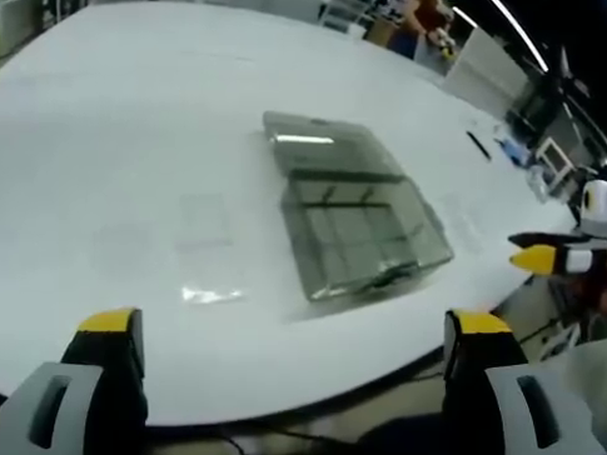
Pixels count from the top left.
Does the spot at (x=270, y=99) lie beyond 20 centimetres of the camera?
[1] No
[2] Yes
2
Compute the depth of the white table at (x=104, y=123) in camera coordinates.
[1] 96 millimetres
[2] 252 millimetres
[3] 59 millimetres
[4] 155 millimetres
2
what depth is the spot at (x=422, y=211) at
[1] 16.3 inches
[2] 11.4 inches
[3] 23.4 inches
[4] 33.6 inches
2
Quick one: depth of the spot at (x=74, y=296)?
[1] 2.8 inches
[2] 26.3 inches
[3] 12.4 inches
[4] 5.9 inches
4
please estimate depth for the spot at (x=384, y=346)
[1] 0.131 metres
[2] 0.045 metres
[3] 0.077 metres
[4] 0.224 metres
4
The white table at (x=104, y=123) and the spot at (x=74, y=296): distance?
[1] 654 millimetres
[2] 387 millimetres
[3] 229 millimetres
3
